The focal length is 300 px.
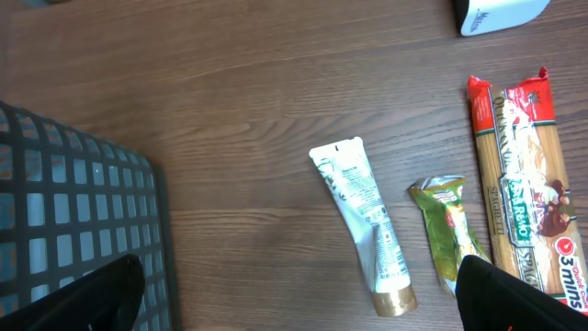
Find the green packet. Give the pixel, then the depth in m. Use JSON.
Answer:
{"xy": [448, 233], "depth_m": 0.322}

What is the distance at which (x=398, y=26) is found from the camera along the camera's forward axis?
404 mm

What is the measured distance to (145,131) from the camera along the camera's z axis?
47.0 centimetres

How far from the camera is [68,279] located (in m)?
0.25

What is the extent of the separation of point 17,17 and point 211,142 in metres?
0.48

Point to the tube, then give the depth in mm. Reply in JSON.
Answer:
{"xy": [362, 216], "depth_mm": 345}

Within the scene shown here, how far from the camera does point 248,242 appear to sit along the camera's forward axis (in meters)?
0.42

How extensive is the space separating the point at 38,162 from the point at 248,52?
299mm

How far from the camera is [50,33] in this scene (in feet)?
1.75

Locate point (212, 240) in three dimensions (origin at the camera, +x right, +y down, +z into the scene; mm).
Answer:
(-118, 106, 427)

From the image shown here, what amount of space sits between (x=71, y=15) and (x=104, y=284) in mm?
648

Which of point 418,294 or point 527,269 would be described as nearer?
point 527,269

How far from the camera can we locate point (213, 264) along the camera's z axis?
423mm

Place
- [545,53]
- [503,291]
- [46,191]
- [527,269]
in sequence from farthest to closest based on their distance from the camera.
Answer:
[545,53], [527,269], [46,191], [503,291]

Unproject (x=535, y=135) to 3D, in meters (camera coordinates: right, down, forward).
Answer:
(0.261, -0.033, 0.321)

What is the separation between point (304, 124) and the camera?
1.368ft

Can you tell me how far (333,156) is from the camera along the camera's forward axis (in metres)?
0.37

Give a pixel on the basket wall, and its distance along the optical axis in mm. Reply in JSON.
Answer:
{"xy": [74, 221], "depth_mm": 266}

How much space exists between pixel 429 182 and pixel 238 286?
28.4cm
